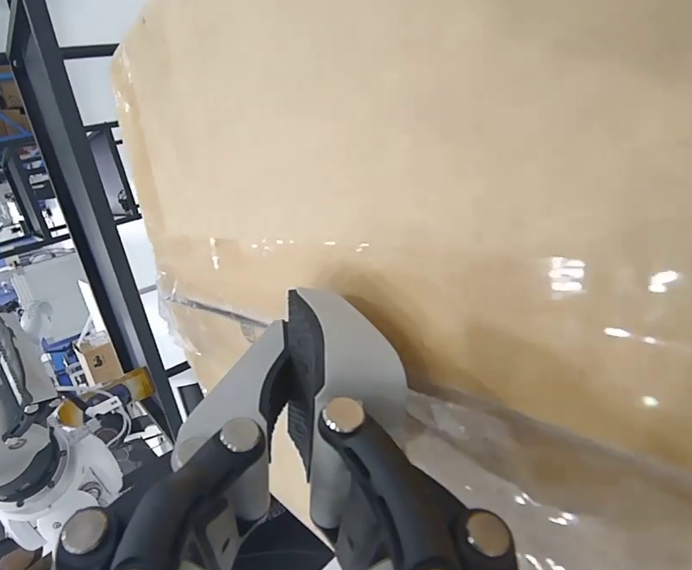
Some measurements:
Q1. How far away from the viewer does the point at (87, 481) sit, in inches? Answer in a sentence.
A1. Relative to the camera, the point at (87, 481) sits at a depth of 13.2 in.

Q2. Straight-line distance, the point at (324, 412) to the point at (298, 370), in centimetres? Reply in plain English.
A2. Straight-line distance, the point at (324, 412) to the point at (298, 370): 2.5 cm.

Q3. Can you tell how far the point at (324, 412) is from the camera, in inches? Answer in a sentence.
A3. From where the picture was taken, the point at (324, 412) is about 3.2 in away.

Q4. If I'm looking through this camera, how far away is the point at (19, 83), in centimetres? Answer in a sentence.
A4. Seen from the camera, the point at (19, 83) lies at a depth of 70.5 cm.

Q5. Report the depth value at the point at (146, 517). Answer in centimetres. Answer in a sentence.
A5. The point at (146, 517) is at a depth of 6.2 cm.

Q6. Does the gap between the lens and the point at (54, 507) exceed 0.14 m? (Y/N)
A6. Y

